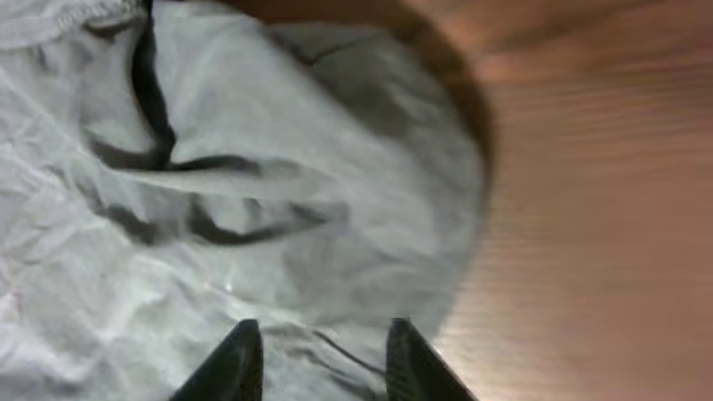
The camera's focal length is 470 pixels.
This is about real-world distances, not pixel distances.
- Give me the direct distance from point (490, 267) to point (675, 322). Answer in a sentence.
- distance from point (490, 267) to point (675, 322) is roughly 0.071 metres
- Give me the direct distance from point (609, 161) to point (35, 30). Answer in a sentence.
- distance from point (609, 161) to point (35, 30) is roughly 0.250 metres
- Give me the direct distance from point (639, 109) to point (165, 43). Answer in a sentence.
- distance from point (639, 109) to point (165, 43) is roughly 0.184 metres
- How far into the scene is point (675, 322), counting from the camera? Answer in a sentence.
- The camera sees point (675, 322) at a depth of 0.191 metres.
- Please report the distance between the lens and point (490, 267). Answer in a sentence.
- The camera sees point (490, 267) at a depth of 0.205 metres.
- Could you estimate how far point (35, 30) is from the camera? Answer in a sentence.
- Point (35, 30) sits 0.195 metres from the camera.
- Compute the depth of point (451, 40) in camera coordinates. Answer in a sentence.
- In camera coordinates, point (451, 40) has a depth of 0.190 metres.
